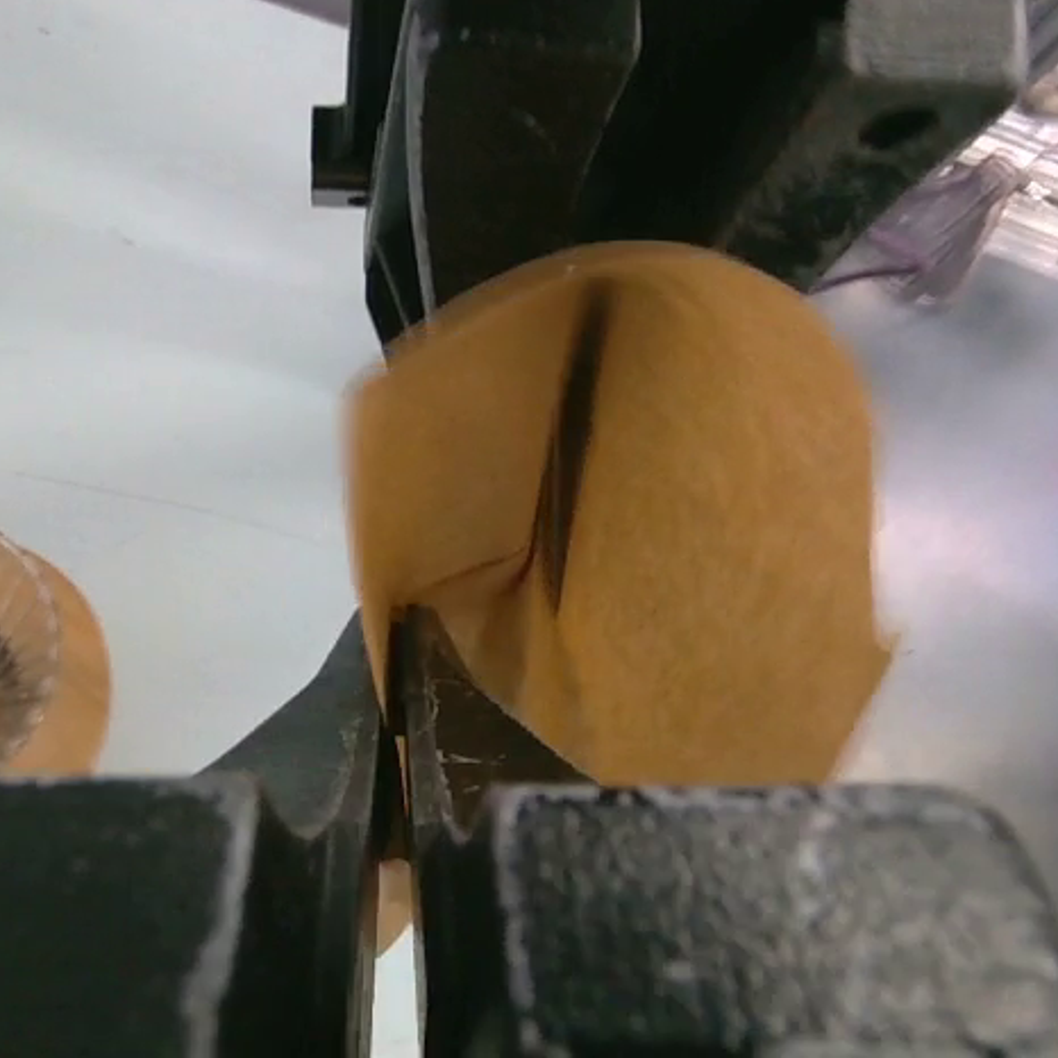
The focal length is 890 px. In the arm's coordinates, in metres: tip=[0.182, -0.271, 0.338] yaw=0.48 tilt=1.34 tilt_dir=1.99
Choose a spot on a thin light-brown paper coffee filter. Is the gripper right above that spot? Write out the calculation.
Thin light-brown paper coffee filter: pixel (614, 466)
Where the gripper would land: (396, 624)
Error right in the image ≈ 0.025 m
Error up in the image ≈ 0.016 m
Image right, in the arm's axes = (cos(yaw), sin(yaw)) = (cos(0.48), sin(0.48)) = (0.887, 0.462)
Image up, in the arm's axes = (-sin(yaw), cos(yaw)) = (-0.462, 0.887)
Move = error right × image right + error up × image up = 0.025 × (0.887, 0.462) + 0.016 × (-0.462, 0.887) = (0.015, 0.026) m
New position = tip + move = (0.182, -0.271) + (0.015, 0.026) = (0.197, -0.245) m
Distance to move = √(0.015² + 0.026²) = 0.030 m
Lined up (within 0.02 m)? 0.030 ≥ 0.02, so no
